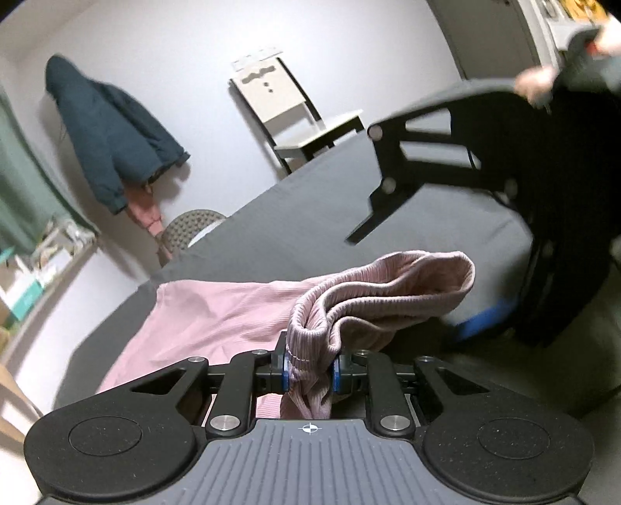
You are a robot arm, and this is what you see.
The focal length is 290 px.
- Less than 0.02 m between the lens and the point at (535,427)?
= no
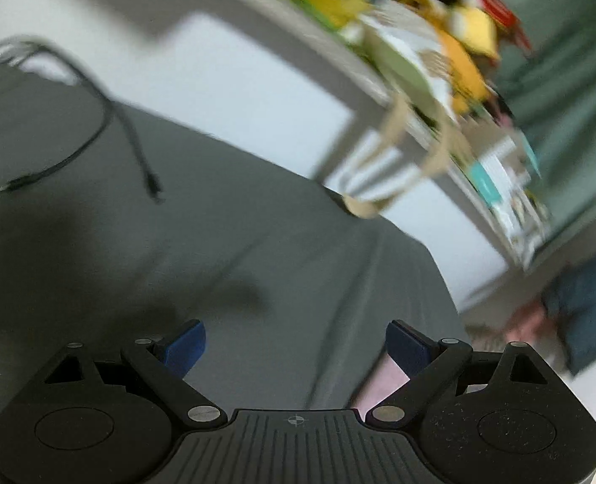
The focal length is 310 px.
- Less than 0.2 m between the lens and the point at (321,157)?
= no
